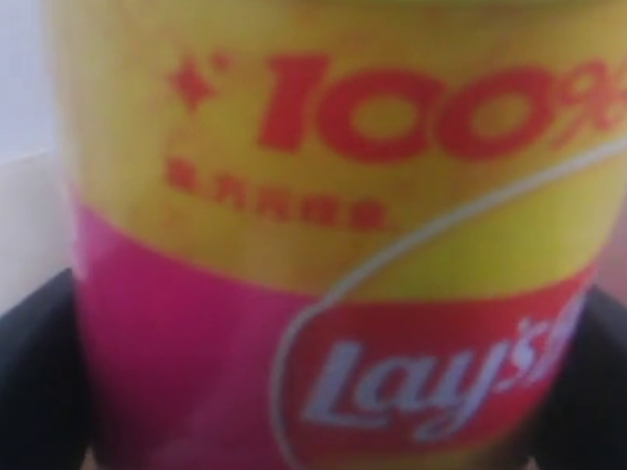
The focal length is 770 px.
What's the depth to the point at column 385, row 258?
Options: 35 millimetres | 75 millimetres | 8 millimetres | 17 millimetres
75 millimetres
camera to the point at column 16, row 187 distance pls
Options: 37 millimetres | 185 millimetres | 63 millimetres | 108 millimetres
185 millimetres
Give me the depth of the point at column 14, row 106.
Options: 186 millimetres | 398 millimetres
186 millimetres
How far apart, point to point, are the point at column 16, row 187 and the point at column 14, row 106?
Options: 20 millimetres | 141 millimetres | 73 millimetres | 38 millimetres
20 millimetres
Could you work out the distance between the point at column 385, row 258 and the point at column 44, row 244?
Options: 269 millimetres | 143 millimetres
143 millimetres
